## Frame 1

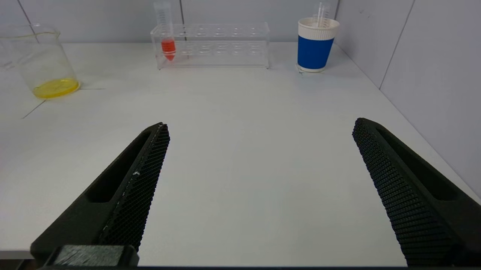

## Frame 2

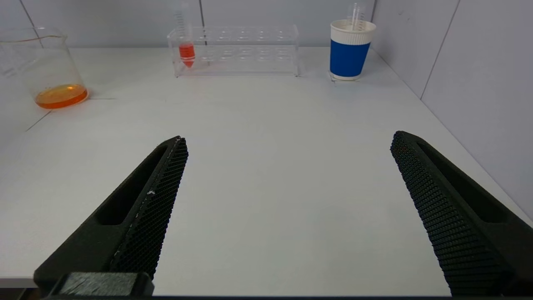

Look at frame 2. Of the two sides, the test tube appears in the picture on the left.
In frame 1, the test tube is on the left.
